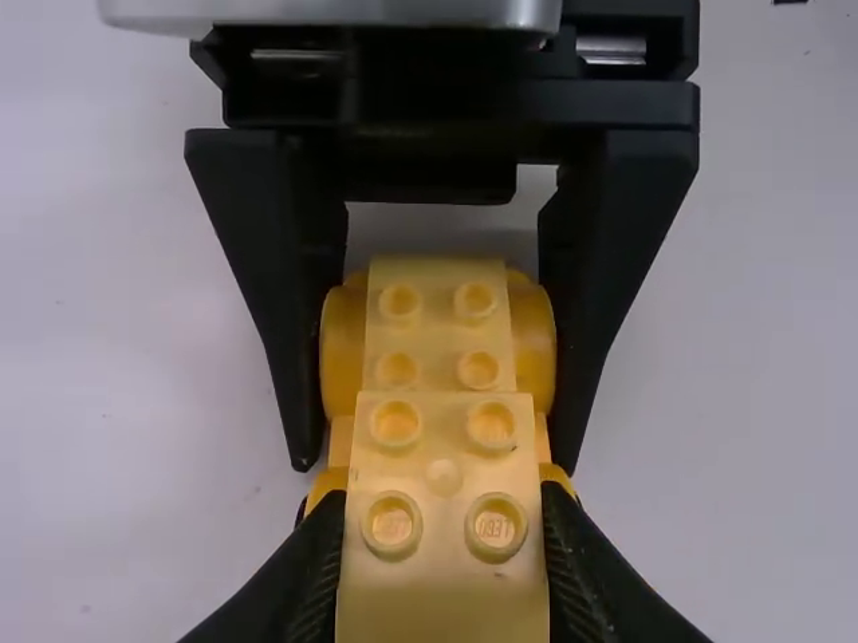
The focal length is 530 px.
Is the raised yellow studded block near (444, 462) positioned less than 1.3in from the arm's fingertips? Yes
